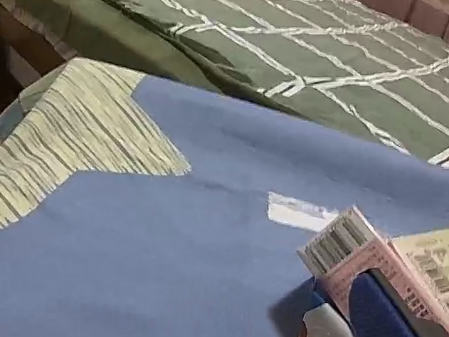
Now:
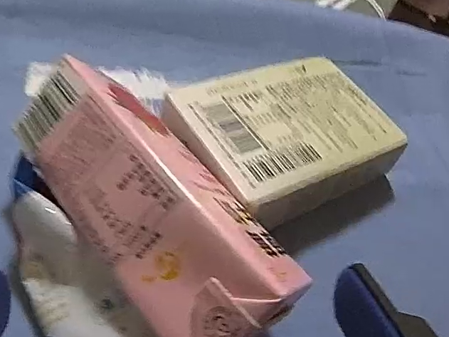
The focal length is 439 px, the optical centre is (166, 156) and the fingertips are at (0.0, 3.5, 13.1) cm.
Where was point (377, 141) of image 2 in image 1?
out of view
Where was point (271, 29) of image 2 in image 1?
[436, 194]
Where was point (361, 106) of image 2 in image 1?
out of view
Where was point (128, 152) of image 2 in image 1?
[405, 285]
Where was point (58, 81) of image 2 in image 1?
[347, 224]
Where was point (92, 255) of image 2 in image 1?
out of view
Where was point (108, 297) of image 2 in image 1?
out of view
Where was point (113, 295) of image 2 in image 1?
out of view
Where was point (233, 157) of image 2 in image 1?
[437, 295]
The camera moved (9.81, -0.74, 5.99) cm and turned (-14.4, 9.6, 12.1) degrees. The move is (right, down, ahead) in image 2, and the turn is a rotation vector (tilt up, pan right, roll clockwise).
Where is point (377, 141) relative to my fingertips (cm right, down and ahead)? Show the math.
Match in image 1: out of view, so can't triangulate
Depth ≈ 20.7 cm
Right of the camera ≈ 10.9 cm
Down from the camera ≈ -0.8 cm
Offset = (right, down, depth) - fingertips = (10.9, -0.8, 20.7) - (0.0, 3.5, 13.1) = (10.9, -4.3, 7.6) cm
If I closed now, would that point be between the fingertips? no
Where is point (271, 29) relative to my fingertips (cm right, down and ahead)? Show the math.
Match in image 1: (436, 194)
Lens distortion: too large to triangulate
Depth ≈ 29.4 cm
Right of the camera ≈ 7.4 cm
Down from the camera ≈ -9.0 cm
Offset = (right, down, depth) - fingertips = (7.4, -9.0, 29.4) - (0.0, 3.5, 13.1) = (7.4, -12.5, 16.3) cm
If I closed now, would that point be between the fingertips? no
